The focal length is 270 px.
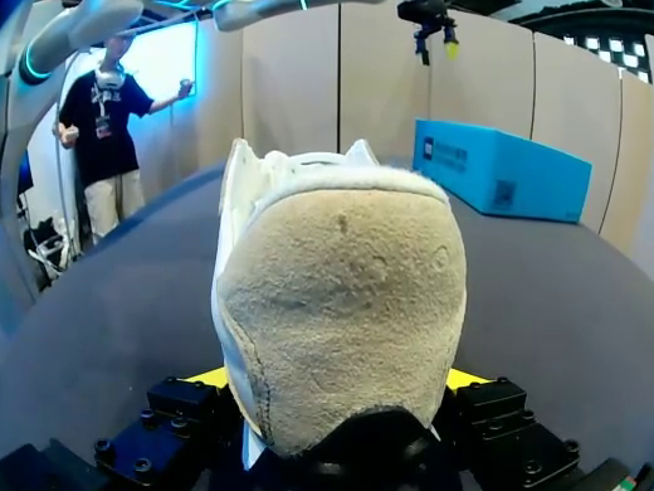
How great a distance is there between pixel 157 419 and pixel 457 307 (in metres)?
0.095

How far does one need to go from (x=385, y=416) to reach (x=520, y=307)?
0.197 meters

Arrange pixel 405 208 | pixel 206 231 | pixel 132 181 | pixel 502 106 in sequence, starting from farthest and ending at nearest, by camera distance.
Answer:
pixel 502 106 > pixel 132 181 > pixel 206 231 > pixel 405 208

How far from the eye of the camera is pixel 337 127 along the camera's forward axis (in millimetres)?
1621

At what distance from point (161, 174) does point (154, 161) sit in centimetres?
13.7

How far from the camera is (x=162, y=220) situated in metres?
0.375

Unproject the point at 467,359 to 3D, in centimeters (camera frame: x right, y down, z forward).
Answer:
(8.9, 7.1, 14.0)

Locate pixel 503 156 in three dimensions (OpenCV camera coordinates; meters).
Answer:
(0.269, -0.145, 0.328)

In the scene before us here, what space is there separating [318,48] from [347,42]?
0.188 m

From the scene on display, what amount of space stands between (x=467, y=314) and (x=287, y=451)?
0.171m

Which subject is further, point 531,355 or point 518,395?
point 531,355

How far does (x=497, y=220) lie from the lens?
356 millimetres

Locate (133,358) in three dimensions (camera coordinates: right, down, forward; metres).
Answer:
(-0.139, 0.075, 0.138)

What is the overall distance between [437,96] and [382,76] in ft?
1.327

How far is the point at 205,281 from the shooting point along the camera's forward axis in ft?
0.731

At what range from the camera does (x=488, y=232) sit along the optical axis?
31.5 cm

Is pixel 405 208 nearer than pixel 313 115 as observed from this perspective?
Yes

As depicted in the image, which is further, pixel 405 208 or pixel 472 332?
pixel 472 332

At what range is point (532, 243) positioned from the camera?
28.8 centimetres

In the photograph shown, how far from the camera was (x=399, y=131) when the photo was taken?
1638 mm

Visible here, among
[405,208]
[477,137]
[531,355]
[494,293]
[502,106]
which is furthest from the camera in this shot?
[502,106]

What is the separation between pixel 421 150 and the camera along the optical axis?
61.1 cm

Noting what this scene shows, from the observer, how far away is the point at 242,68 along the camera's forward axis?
155.5cm
